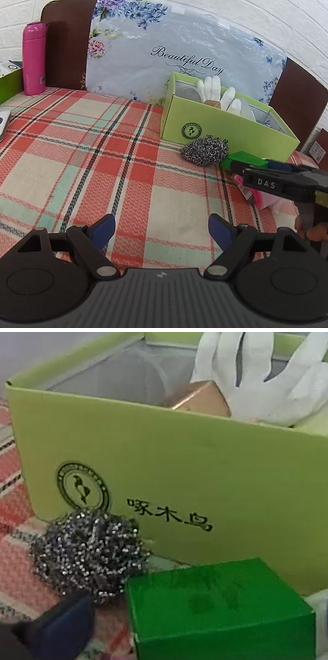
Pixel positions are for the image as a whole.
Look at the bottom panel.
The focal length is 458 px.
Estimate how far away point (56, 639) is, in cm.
10.4
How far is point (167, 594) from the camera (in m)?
0.148
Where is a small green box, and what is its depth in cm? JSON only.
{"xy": [221, 617], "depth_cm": 13.7}
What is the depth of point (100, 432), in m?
0.213
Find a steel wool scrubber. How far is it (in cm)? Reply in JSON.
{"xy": [88, 553], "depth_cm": 19.3}
